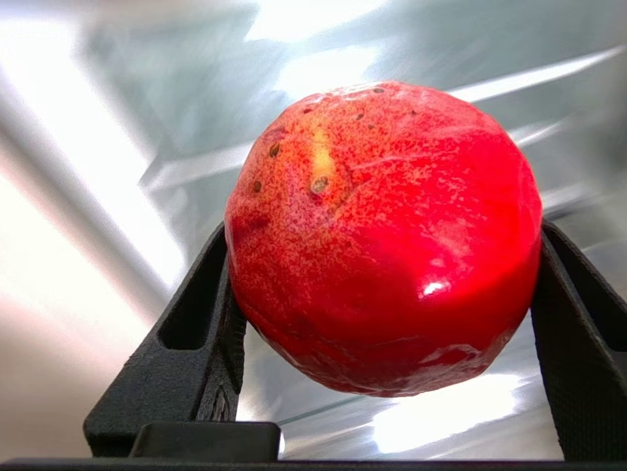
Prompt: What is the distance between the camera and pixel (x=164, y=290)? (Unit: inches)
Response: 21.5

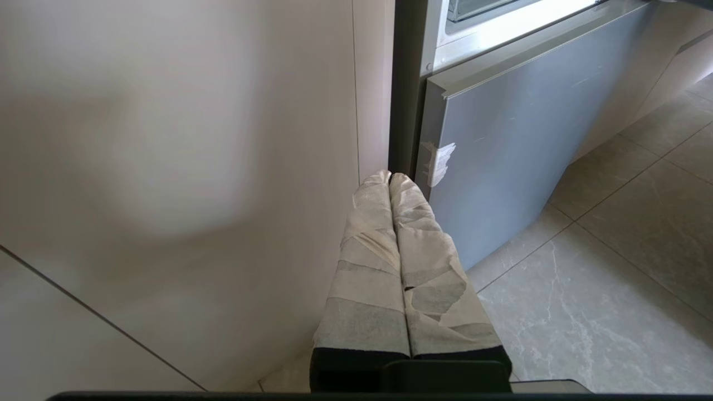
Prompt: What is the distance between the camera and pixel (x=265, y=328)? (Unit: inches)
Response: 33.6

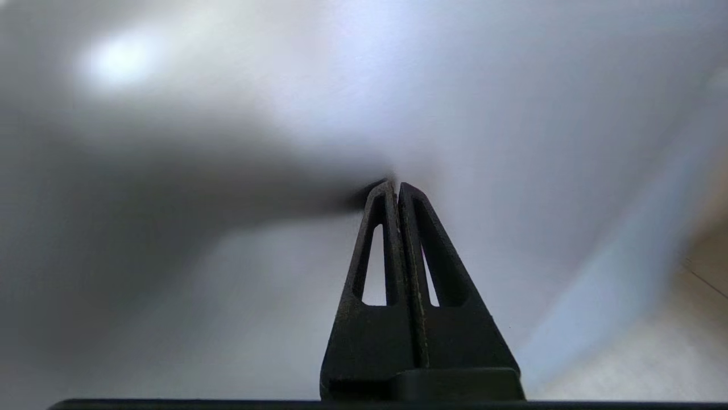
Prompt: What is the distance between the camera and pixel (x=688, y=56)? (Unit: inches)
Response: 13.8

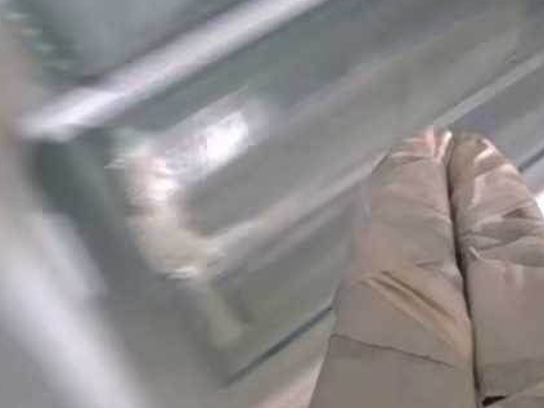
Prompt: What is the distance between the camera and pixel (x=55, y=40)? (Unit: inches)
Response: 11.0

